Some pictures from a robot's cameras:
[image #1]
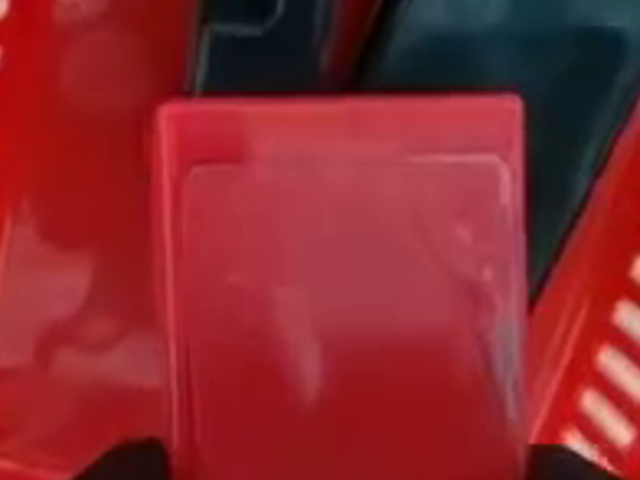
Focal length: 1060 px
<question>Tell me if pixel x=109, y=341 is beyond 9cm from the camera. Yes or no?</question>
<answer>Yes</answer>
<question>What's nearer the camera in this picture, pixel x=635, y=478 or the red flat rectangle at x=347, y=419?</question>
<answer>The red flat rectangle at x=347, y=419</answer>
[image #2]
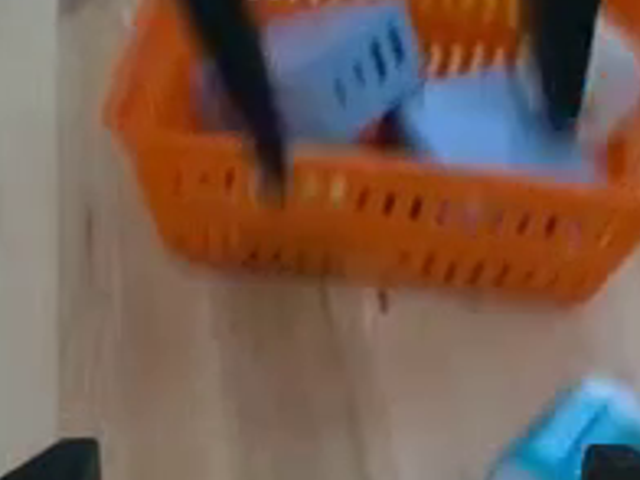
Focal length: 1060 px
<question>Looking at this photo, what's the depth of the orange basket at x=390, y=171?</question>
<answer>27.6cm</answer>
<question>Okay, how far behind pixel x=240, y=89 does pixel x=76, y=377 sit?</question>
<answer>9.8cm</answer>
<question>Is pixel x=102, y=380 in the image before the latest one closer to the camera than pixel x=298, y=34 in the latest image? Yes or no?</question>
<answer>Yes</answer>
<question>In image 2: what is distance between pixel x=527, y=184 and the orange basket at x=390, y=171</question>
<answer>3.4cm</answer>
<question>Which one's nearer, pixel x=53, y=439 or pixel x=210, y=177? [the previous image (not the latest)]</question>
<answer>Pixel x=210, y=177</answer>
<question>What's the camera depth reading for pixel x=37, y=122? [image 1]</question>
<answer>14.5cm</answer>
